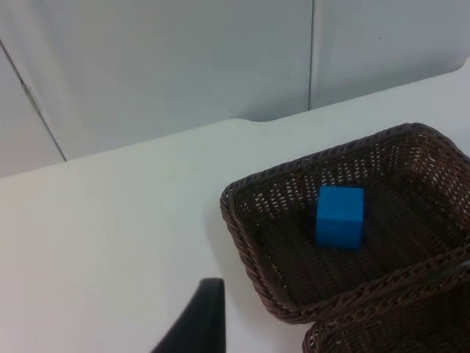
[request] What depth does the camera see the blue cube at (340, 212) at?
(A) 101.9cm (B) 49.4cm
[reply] (B) 49.4cm
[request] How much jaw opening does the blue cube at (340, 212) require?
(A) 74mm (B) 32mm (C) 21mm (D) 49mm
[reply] (D) 49mm
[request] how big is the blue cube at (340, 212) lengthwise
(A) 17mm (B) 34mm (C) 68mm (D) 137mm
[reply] (C) 68mm
